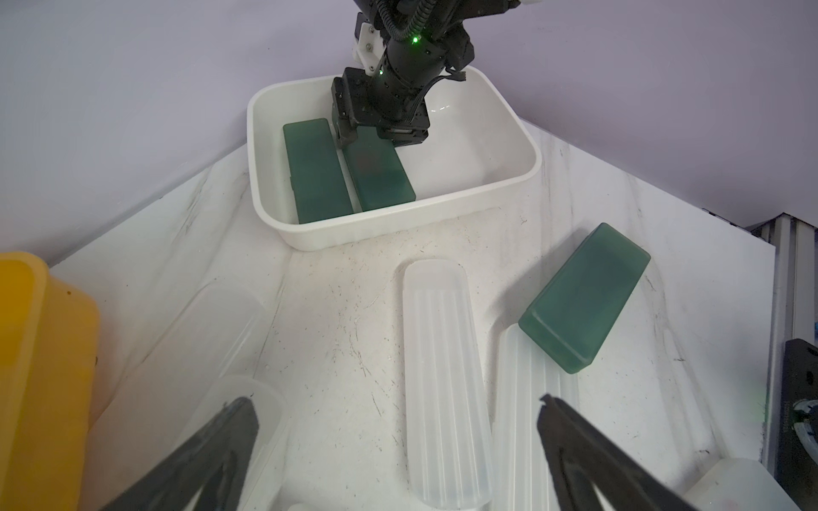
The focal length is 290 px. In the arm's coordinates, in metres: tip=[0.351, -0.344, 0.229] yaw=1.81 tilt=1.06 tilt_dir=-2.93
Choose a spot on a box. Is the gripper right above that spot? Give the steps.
Box: pixel (398, 227)
Spot straight below the gripper: (394, 442)
Gap right in the image ≈ 0.004 m
Gap up in the image ≈ 0.214 m
Image right, in the arm's axes = (cos(yaw), sin(yaw)) = (cos(1.81), sin(1.81)) = (-0.237, 0.972)
Image up, in the arm's axes = (-sin(yaw), cos(yaw)) = (-0.972, -0.237)
Move = gap right · image right + gap up · image up = 0.004 · (-0.237, 0.972) + 0.214 · (-0.972, -0.237) = (-0.209, -0.047) m
Goal = tip + move = (0.351, -0.344) + (-0.209, -0.047) = (0.142, -0.391) m
Distance to move = √((-0.209)² + (-0.047)²) = 0.214 m
Lined up (within 0.02 m)? 0.214 ≥ 0.02, so no
